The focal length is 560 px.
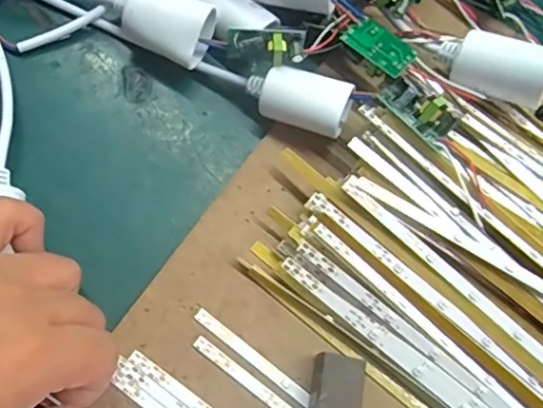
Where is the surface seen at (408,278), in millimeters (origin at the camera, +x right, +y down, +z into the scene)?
(63, 34, 265)

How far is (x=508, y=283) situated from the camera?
26.4cm

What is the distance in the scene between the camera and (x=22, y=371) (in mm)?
192

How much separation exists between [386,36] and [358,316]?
0.465 ft

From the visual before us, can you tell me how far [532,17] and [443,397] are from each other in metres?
0.23

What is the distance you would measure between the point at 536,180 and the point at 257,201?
13.4 centimetres

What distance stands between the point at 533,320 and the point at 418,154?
0.09 metres

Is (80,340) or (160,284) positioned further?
(160,284)

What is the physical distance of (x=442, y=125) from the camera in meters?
0.27

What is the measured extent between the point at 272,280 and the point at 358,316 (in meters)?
0.04

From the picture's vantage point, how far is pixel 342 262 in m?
0.26

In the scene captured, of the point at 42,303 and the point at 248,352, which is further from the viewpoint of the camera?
the point at 248,352

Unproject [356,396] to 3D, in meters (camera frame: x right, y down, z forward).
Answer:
(0.037, 0.084, 0.249)

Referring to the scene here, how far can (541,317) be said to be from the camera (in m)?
0.26

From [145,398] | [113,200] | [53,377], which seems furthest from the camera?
[113,200]

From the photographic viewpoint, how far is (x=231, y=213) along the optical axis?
283 millimetres

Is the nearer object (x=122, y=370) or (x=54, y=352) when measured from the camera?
(x=54, y=352)

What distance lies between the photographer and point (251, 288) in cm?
27.3

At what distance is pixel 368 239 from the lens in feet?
0.87

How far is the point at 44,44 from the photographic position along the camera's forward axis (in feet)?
0.98

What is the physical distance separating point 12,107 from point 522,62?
0.809ft

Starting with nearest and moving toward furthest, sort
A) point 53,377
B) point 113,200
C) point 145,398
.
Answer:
point 53,377
point 145,398
point 113,200

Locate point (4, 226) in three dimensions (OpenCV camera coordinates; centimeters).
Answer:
(-11.5, 1.0, 23.2)
